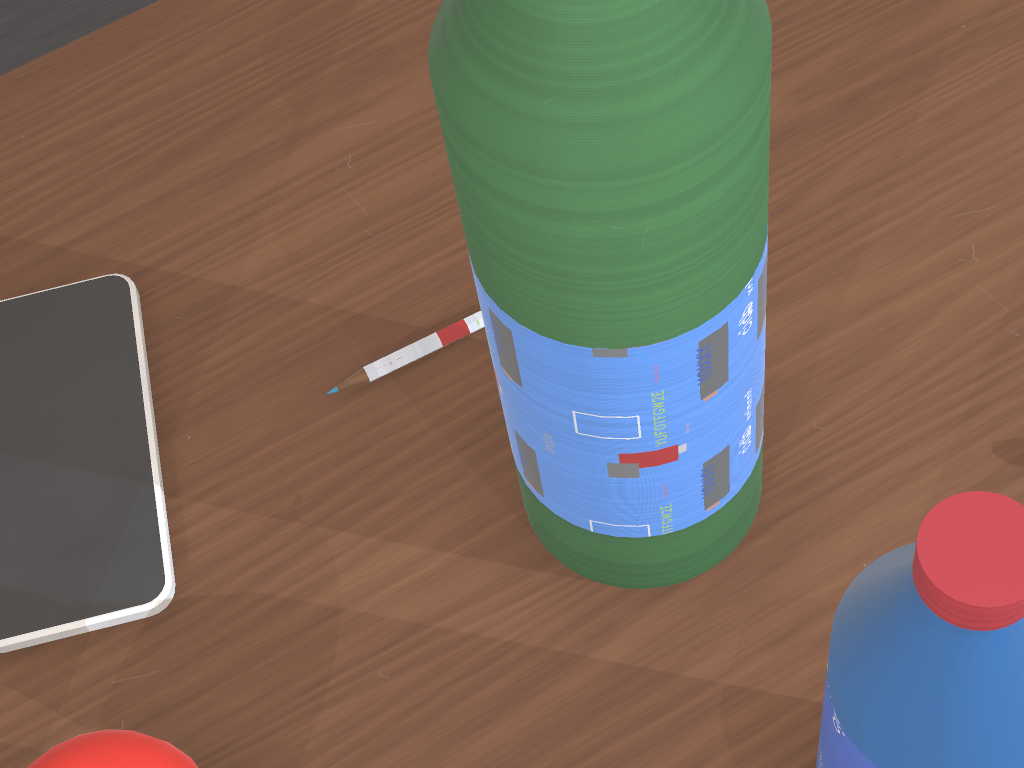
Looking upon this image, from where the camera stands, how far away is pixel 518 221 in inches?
17.66

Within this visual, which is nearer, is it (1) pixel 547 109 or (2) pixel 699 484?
(1) pixel 547 109

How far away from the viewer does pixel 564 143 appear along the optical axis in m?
0.42

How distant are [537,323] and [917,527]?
201mm

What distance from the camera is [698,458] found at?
1.799 ft

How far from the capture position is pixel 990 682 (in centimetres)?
42.0

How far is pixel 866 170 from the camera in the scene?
0.70 m

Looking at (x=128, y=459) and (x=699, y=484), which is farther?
(x=128, y=459)

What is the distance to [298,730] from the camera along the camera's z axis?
603 millimetres

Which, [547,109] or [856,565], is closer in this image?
[547,109]

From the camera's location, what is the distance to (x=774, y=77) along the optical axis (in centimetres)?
73.6

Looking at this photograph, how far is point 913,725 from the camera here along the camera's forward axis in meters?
0.43

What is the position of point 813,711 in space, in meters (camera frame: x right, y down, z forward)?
(0.101, 0.110, 0.586)

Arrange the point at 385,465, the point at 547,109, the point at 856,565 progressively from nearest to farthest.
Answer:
1. the point at 547,109
2. the point at 856,565
3. the point at 385,465

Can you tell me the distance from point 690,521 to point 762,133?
0.561 ft

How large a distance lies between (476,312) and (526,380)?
17.0 cm

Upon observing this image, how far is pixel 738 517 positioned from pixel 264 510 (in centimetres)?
17.7

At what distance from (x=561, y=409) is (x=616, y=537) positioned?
78mm

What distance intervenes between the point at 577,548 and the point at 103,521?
7.06 inches

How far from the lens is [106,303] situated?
701mm

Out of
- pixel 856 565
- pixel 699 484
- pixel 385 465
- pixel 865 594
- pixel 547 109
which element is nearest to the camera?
pixel 547 109

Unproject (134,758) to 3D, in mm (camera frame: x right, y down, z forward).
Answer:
(-116, 116, 538)

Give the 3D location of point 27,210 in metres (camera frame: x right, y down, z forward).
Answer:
(-0.206, -0.074, 0.742)
